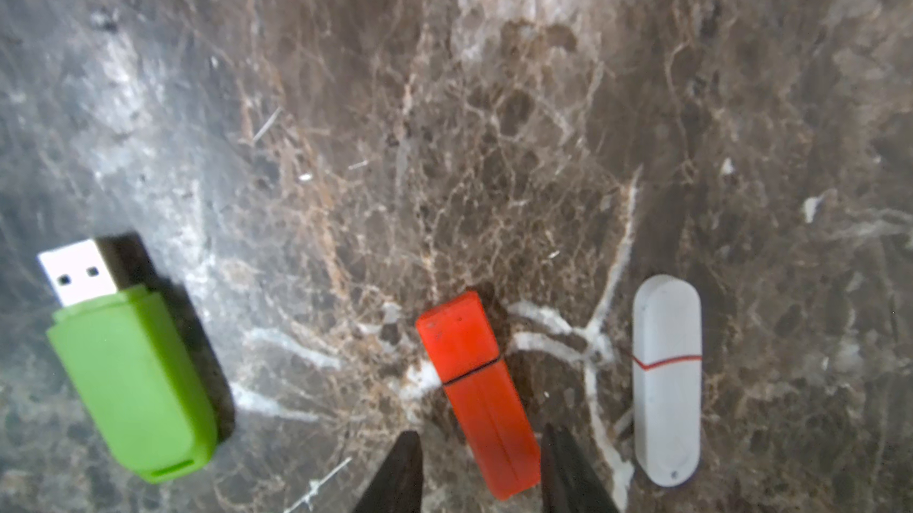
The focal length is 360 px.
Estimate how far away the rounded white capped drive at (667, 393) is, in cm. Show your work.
True size: about 6.1 cm
Edges: (667, 275), (667, 487)
Size in the image = 487 - 275 = 212 px
Depth = focal length * true size / size in the image = 360 * 6.1 / 212 = 10.4 cm
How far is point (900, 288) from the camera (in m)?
0.117
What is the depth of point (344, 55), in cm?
8.3
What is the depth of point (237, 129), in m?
0.083
